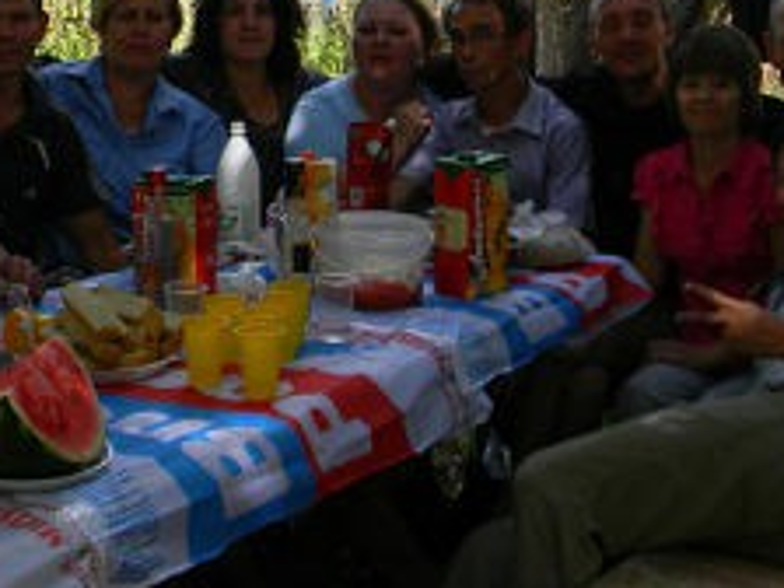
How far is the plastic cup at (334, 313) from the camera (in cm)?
334.6
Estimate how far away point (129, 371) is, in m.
2.691
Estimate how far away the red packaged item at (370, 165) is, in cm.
407.0
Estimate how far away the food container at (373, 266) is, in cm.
340.8
